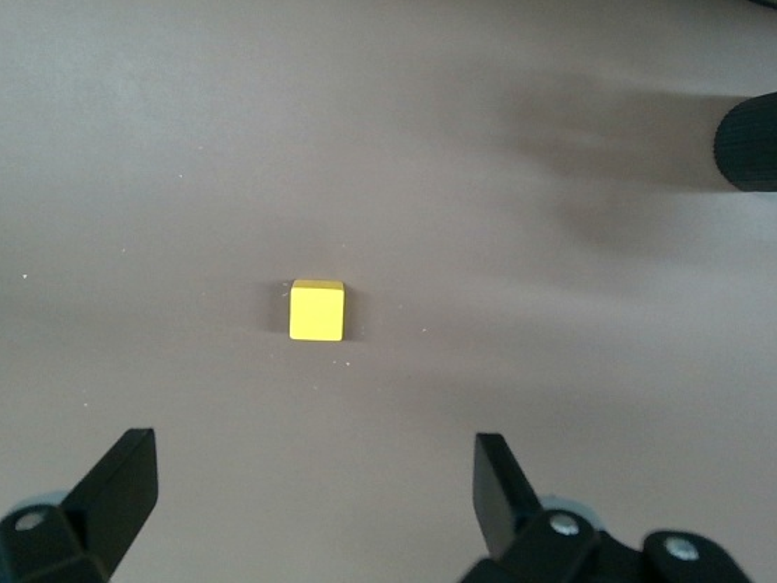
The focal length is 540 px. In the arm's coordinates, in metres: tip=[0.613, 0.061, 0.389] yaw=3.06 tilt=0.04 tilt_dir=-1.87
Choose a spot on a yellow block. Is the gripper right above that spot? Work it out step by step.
Yellow block: at (317, 302)
Where the gripper would land: (339, 276)
Error right in the picture ≈ -0.020 m
Error up in the picture ≈ -0.018 m
Picture right, in the arm's axes = (cos(yaw), sin(yaw)) = (cos(3.06), sin(3.06)) = (-0.997, 0.082)
Picture up, in the arm's axes = (-sin(yaw), cos(yaw)) = (-0.082, -0.997)
Move = error right · picture right + error up · picture up = -0.020 · (-0.997, 0.082) + (-0.018) · (-0.082, -0.997) = (0.021, 0.016) m
New position = tip + move = (0.613, 0.061) + (0.021, 0.016) = (0.634, 0.077) m
Length of the move = √(0.021² + 0.016²) = 0.026 m
Lined up (within 0.02 m)? 0.026 ≥ 0.02, so no
